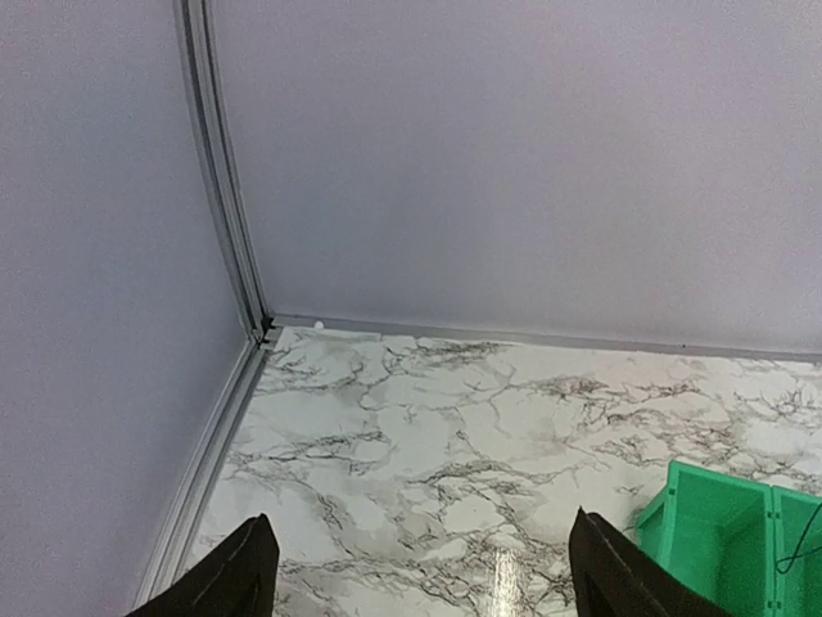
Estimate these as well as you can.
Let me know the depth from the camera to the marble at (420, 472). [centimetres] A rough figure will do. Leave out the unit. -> 42
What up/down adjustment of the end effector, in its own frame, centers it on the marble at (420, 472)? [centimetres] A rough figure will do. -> down by 23
